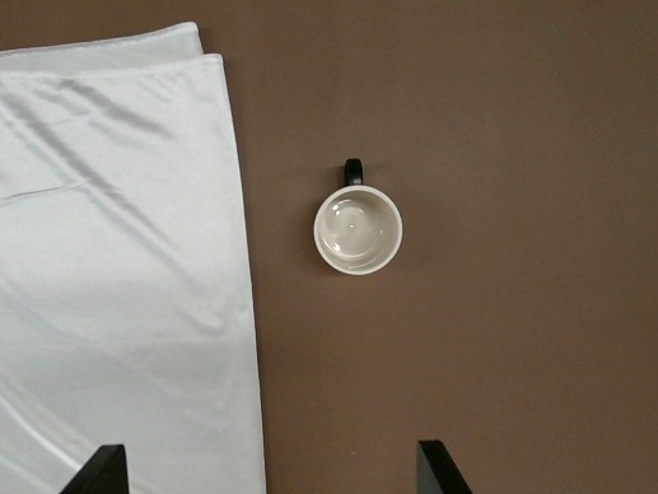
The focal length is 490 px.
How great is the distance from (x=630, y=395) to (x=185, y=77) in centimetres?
64.9

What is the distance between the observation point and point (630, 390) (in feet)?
1.952

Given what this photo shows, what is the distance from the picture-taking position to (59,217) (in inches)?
22.57

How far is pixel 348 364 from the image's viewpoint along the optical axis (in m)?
0.587

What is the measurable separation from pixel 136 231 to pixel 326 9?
336 millimetres

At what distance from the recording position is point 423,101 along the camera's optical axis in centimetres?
57.7

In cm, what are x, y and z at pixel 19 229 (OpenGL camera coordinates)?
(-37.0, 2.1, -57.1)

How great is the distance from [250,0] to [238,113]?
0.126 meters

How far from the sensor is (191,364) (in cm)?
57.6

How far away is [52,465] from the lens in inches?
22.05

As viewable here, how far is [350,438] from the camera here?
1.929 ft

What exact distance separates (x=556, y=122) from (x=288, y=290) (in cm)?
36.3

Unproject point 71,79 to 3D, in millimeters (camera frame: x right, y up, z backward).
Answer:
(-289, 188, -545)

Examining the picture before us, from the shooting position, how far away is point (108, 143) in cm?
57.4
